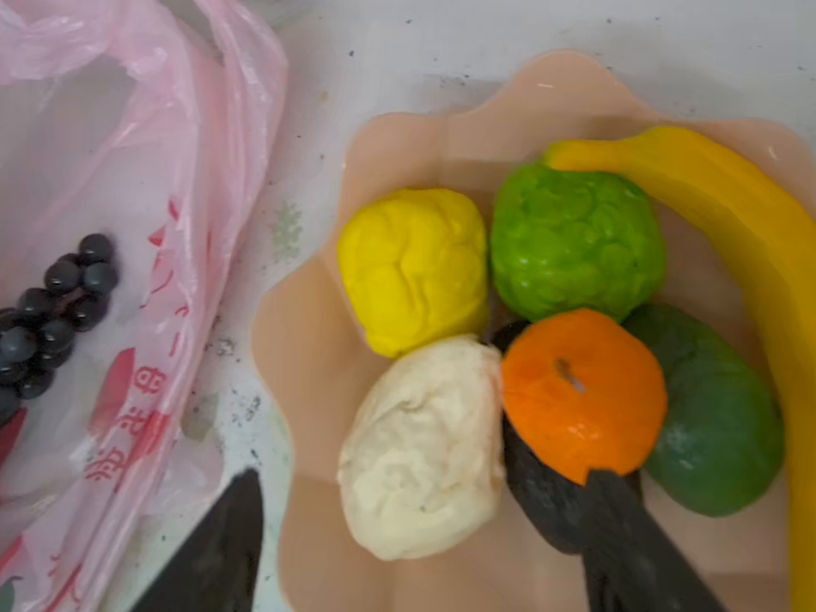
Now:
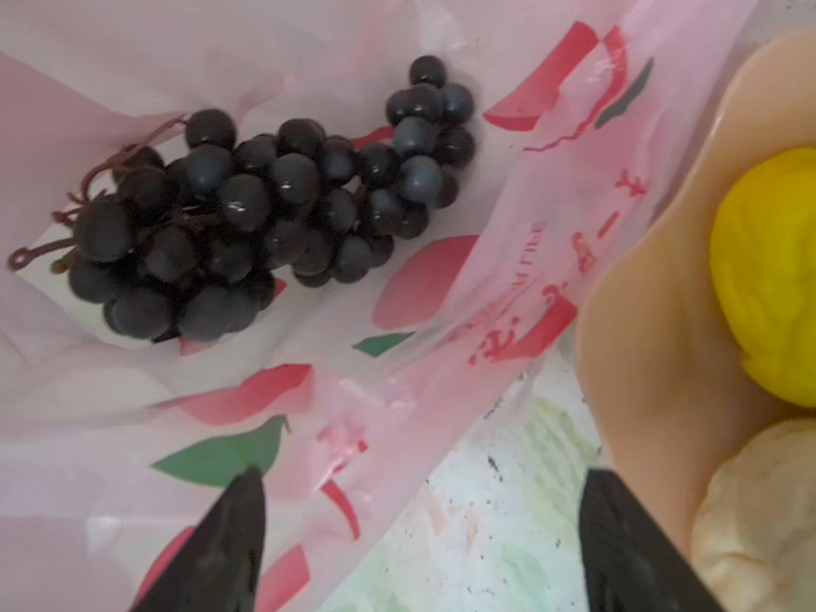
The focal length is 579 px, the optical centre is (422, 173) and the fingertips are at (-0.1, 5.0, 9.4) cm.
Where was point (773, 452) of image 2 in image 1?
[375, 387]
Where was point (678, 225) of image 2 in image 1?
[329, 255]
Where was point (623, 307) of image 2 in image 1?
[291, 319]
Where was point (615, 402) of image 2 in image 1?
[292, 376]
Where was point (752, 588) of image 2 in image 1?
[345, 470]
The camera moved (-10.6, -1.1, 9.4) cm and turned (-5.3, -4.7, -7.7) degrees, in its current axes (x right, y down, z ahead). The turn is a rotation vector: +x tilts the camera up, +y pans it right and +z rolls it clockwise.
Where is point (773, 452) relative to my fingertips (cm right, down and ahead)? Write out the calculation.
In image 1: (375, 387)
Lens distortion: small
Corrected for the turn = (375, 387) rotated by (5.3, 4.7, 7.7) degrees = (399, 322)
Disparity in x = 399 - 773 = -374 px
Pixels from centre = 399 - 422 = -23 px
Depth = (focal length * move right - pixels from centre * move ahead) / disparity = (579 * (-10.6) - (-23) * 9.4) / (-374) = (-6137.4 - (-216.2)) / (-374) = -5921.2 / (-374) = 15.8 cm
Right of the camera ≈ 9.6 cm
Down from the camera ≈ 7.1 cm
Offset = (right, down, depth) - fingertips = (9.6, 7.1, 15.8) - (-0.1, 5.0, 9.4) = (9.7, 2.1, 6.4) cm
Between the fingers? no
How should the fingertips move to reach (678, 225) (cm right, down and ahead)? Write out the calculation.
In image 1: (329, 255)
Lens distortion: small
Corrected for the turn = (329, 255) rotated by (5.3, 4.7, 7.7) degrees = (371, 191)
Disparity in x = 371 - 678 = -307 px
Pixels from centre = 371 - 422 = -51 px
Depth = (focal length * move right - pixels from centre * move ahead) / disparity = (579 * (-10.6) - (-51) * 9.4) / (-307) = (-6137.4 - (-479.4)) / (-307) = -5658 / (-307) = 18.4 cm
Right of the camera ≈ 8.1 cm
Down from the camera ≈ 1.5 cm
Offset = (right, down, depth) - fingertips = (8.1, 1.5, 18.4) - (-0.1, 5.0, 9.4) = (8.2, -3.5, 9.0) cm
Between the fingers? no
